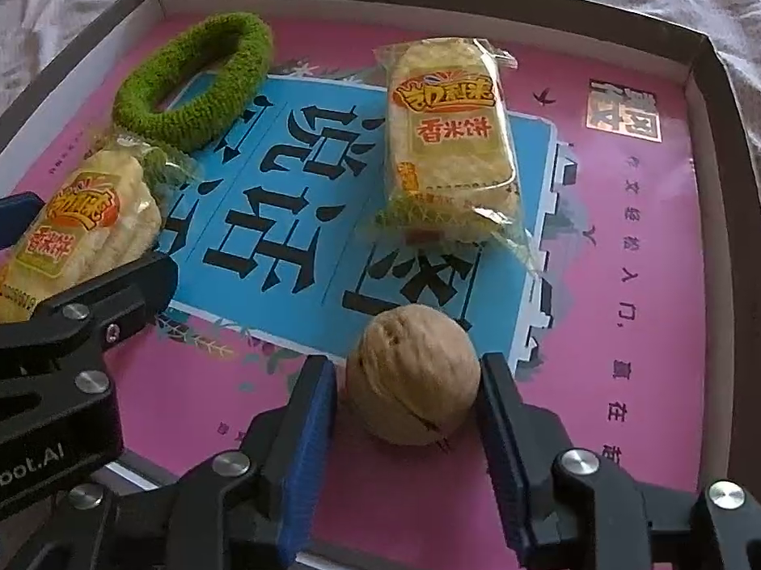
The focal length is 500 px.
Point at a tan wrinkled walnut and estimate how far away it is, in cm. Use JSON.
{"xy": [412, 367], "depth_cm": 10.3}
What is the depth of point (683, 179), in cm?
16.8
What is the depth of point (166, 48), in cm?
20.0
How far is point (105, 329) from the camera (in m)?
0.110
